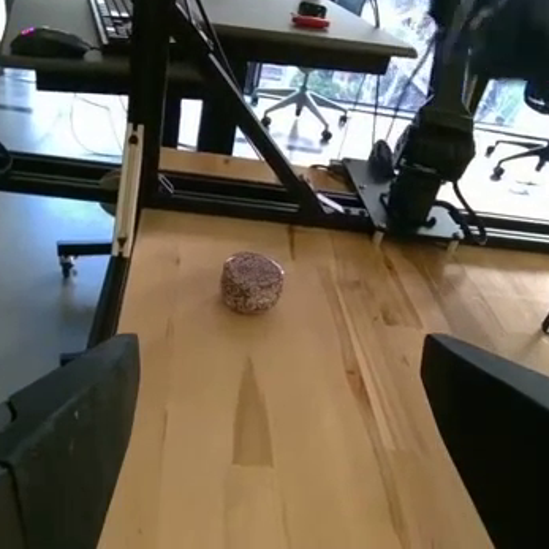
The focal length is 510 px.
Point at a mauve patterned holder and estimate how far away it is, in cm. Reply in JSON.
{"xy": [252, 272], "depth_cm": 51.0}
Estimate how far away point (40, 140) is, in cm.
262.7
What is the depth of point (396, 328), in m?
0.536
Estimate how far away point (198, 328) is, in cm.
48.7
